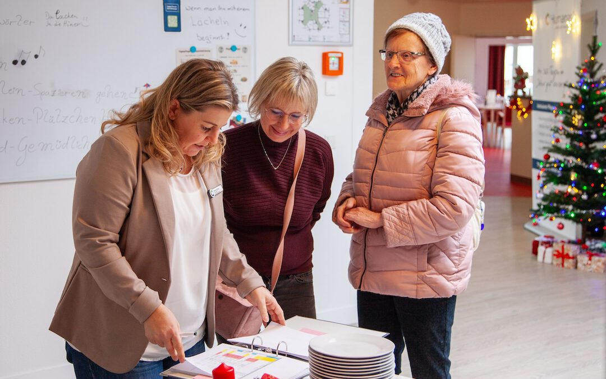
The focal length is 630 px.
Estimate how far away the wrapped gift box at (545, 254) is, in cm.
593.0
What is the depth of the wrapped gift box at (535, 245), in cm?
616.4
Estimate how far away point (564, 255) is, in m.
5.805
